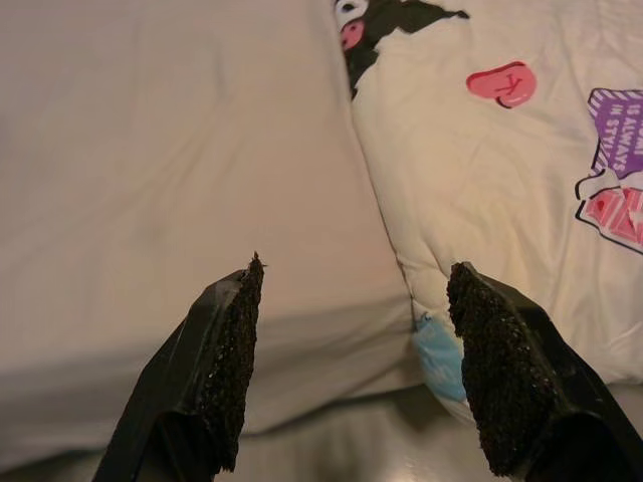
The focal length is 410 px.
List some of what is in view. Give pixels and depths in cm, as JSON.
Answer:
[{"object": "cartoon quilt", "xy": [501, 171], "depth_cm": 37.9}]

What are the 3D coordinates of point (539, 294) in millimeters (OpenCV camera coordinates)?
(182, 48, 333)

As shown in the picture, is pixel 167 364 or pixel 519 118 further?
pixel 519 118

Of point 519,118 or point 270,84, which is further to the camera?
point 270,84

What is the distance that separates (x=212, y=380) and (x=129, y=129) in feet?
1.94

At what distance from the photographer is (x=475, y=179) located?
0.38m

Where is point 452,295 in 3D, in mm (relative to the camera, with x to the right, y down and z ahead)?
(38, 17, 114)

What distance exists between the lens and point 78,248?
465mm

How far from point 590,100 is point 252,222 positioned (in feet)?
1.21

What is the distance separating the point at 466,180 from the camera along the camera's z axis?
38.3cm

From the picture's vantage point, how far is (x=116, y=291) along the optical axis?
1.404ft

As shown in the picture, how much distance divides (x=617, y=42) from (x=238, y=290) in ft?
1.81

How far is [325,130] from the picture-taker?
1.659 feet

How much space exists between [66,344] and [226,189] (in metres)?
0.23

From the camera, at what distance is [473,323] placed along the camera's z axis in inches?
3.86

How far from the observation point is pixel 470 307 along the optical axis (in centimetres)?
10.1

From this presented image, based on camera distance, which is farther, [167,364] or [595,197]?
[595,197]

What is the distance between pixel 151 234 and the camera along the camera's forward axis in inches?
18.26
